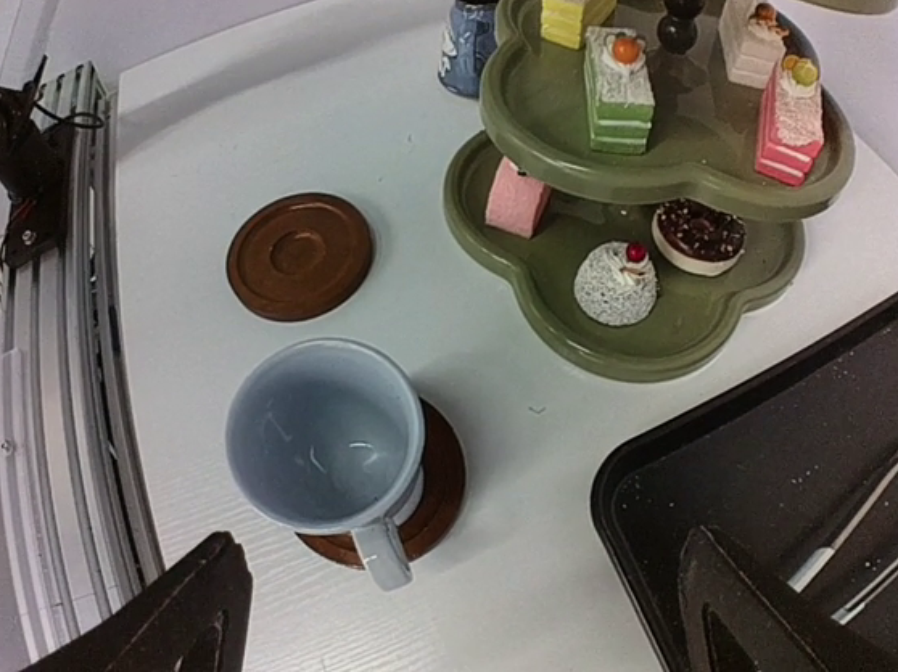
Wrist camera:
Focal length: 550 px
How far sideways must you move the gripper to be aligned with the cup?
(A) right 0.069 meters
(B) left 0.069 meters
B
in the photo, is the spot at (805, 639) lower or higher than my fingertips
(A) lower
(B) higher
A
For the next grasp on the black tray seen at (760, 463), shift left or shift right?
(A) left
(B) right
B
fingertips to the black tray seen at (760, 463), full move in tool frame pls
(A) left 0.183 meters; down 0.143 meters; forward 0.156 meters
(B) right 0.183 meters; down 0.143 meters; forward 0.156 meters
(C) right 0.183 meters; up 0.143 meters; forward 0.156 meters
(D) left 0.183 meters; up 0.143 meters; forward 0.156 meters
B
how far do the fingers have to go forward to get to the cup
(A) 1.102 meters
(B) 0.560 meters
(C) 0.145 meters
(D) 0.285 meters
C
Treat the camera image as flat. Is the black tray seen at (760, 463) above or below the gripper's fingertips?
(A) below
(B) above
B
